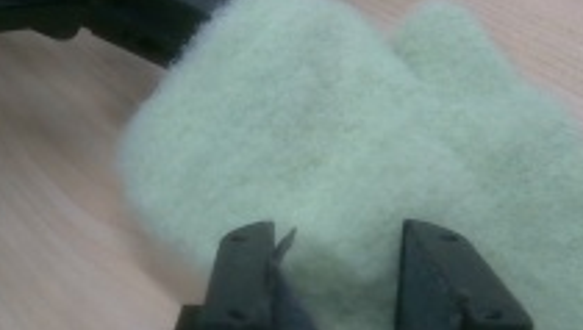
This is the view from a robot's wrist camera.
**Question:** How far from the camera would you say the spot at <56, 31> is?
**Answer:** Roughly 14.2 cm

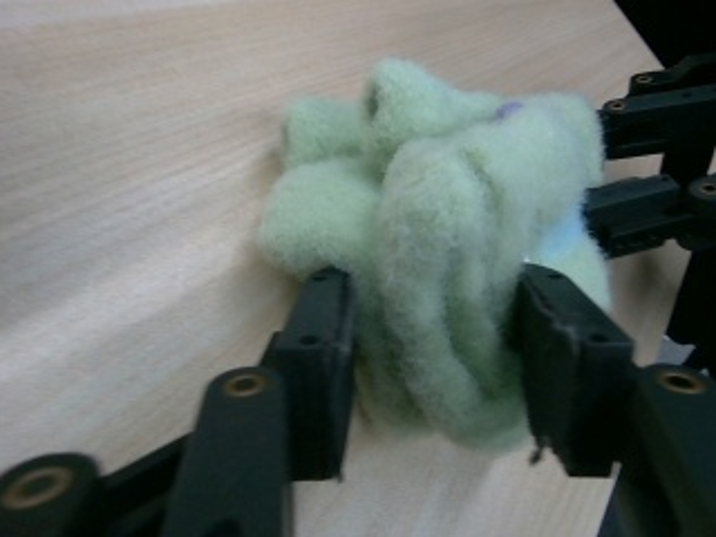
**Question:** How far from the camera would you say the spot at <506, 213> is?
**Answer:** Roughly 9.6 cm

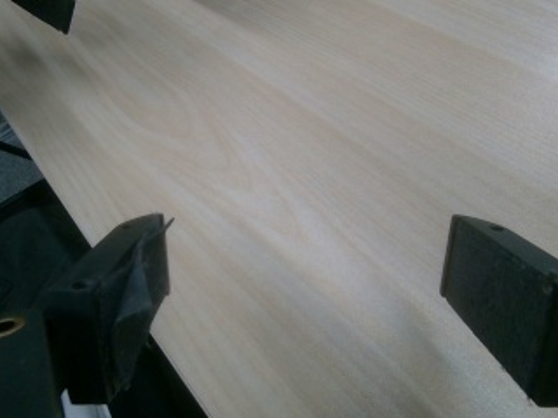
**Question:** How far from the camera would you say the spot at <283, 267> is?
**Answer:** Roughly 13.8 cm

